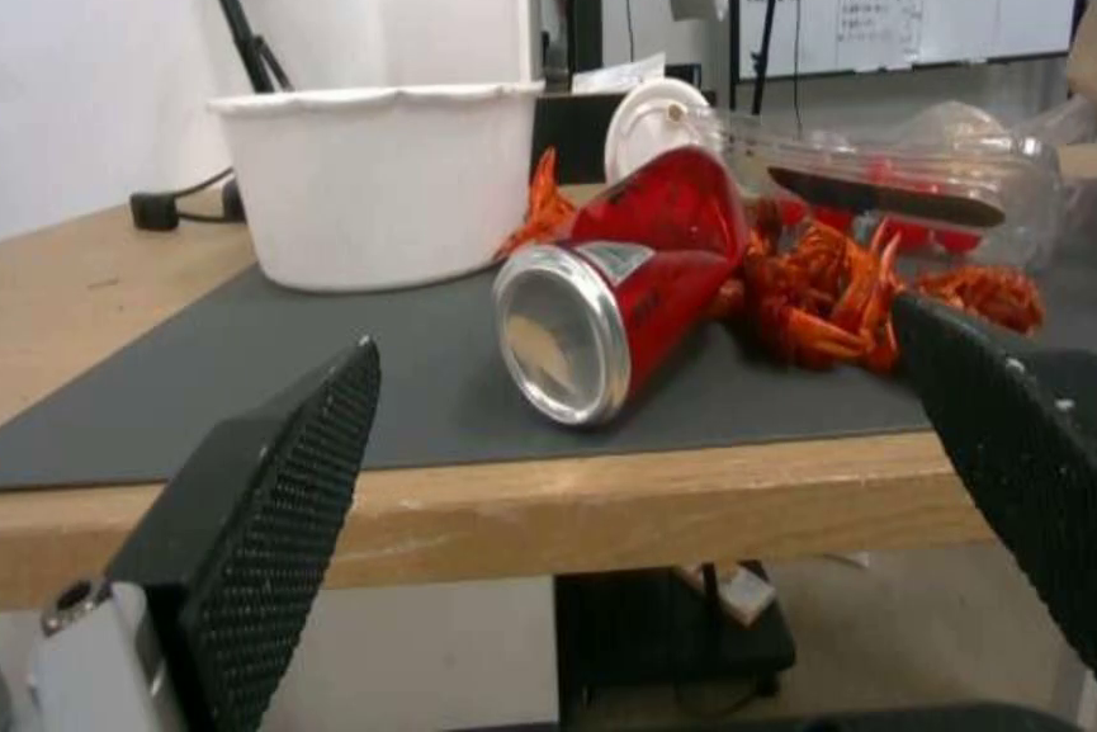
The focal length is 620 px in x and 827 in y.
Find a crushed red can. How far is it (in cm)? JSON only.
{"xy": [594, 305], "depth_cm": 20.2}
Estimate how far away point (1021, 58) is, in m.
2.447
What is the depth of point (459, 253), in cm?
39.9
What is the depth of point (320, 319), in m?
0.351
